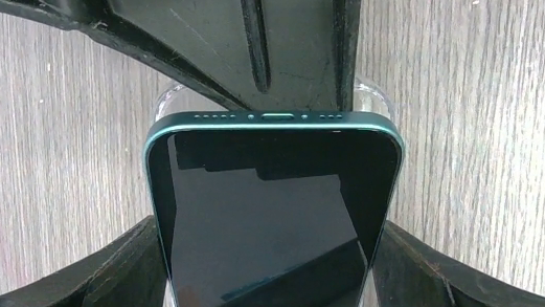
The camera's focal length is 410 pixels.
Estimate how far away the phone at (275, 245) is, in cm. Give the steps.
True size ≈ 6.5 cm
Edge pixels: (162, 248), (375, 244)
Size in the image = √((375 - 162)² + (248 - 244)²) = 213 px
Depth = focal length · true size / size in the image = 410 · 6.5 / 213 = 12.5 cm
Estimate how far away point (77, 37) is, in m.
0.239
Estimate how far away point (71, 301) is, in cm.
7.5
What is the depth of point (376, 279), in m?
0.142
